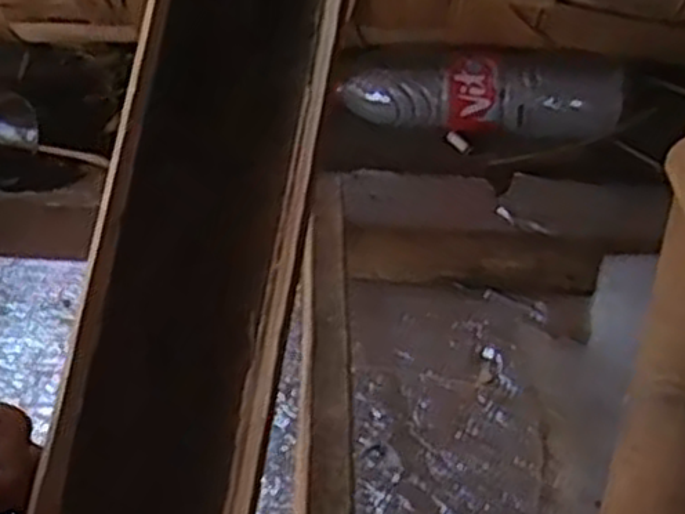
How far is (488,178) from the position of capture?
68.7 centimetres

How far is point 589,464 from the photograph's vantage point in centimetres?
52.8

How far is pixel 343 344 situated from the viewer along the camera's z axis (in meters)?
0.478

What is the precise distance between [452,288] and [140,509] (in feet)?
1.125

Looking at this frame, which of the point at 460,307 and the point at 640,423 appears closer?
the point at 640,423

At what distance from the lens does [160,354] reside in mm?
322

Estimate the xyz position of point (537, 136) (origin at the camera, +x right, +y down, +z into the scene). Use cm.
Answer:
(14.6, -9.1, 70.4)

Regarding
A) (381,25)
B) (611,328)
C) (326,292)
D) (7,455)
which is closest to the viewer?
(7,455)

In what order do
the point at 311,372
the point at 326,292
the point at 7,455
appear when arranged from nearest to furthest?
the point at 7,455 < the point at 311,372 < the point at 326,292

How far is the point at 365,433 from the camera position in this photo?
561 mm

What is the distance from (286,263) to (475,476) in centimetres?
28.6

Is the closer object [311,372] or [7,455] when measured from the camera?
[7,455]

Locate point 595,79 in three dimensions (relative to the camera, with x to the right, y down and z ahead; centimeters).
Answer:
(18.7, -13.1, 69.2)

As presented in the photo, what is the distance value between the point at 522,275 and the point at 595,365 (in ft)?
0.249

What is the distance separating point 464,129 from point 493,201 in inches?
2.62

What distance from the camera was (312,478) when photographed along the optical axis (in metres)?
0.393

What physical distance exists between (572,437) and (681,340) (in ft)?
0.273

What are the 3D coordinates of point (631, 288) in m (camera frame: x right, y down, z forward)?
(0.182, 0.019, 0.589)

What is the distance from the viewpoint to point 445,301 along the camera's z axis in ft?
2.006

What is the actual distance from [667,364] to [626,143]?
240 millimetres

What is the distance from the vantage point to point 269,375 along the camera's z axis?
0.959ft

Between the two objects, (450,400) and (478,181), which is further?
(478,181)

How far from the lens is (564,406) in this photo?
55.8cm
